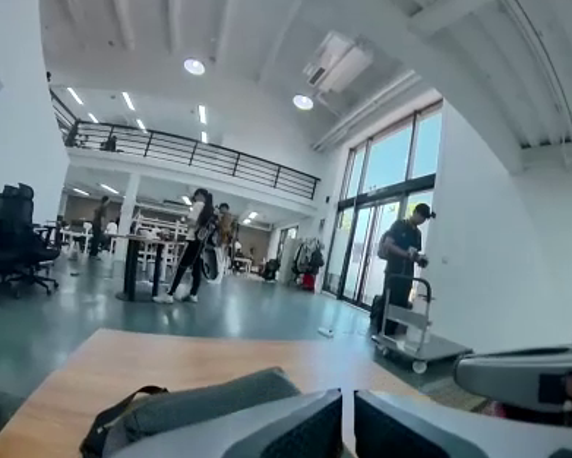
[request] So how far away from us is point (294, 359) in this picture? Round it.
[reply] 71 cm
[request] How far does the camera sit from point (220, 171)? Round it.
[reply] 651 cm
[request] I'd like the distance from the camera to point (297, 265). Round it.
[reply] 631 cm
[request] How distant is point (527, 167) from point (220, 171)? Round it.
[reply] 670 cm
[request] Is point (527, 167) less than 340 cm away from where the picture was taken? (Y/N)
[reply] Y
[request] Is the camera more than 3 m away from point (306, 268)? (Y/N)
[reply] Y
